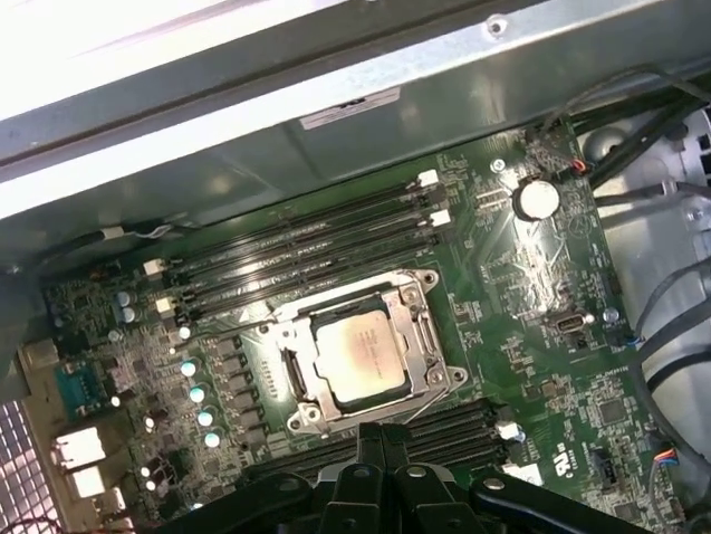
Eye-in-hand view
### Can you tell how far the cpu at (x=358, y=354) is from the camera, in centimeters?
23.5 cm

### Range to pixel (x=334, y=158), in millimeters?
187 mm

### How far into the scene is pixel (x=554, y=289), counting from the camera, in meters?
0.239 m

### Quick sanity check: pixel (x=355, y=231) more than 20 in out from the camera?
no

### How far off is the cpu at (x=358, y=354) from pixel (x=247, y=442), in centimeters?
8.3 cm

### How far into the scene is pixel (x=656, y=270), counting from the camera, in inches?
9.9 in

